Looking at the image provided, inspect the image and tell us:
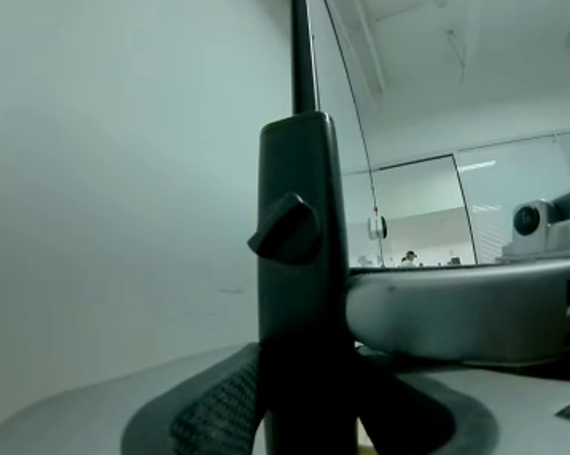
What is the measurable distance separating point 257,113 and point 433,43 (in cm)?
232.9

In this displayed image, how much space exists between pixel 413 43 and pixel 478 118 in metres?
1.03

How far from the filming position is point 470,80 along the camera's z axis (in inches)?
76.32

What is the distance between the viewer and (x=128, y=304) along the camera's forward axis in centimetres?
43.3

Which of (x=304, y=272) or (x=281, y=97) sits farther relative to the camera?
(x=281, y=97)

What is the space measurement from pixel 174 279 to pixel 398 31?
2725 millimetres

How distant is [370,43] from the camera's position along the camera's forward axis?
1.77 metres

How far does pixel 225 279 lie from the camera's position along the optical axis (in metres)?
0.67

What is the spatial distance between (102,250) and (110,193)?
12.0cm

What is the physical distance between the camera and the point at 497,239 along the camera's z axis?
1.72 m

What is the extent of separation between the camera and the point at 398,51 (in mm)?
2001

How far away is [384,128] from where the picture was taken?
2402 millimetres

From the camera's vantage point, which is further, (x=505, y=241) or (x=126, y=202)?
(x=505, y=241)

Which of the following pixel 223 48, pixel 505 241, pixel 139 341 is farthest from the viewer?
pixel 505 241

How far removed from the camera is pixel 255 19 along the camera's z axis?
1.09 meters

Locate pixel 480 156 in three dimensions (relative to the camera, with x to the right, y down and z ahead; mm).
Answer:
(1897, -712, 1867)

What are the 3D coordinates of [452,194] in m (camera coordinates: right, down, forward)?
(1.676, -0.335, 2.059)

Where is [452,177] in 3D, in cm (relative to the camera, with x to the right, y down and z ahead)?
(168.8, -51.8, 206.2)

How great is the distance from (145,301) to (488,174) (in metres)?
2.70

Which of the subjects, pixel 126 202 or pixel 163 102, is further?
pixel 163 102

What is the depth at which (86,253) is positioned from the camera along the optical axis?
39.4cm

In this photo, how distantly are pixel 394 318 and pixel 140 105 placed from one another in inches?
27.23

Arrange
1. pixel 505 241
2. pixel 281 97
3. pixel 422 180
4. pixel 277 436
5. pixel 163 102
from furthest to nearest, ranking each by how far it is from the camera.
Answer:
pixel 422 180 > pixel 505 241 > pixel 281 97 > pixel 163 102 > pixel 277 436
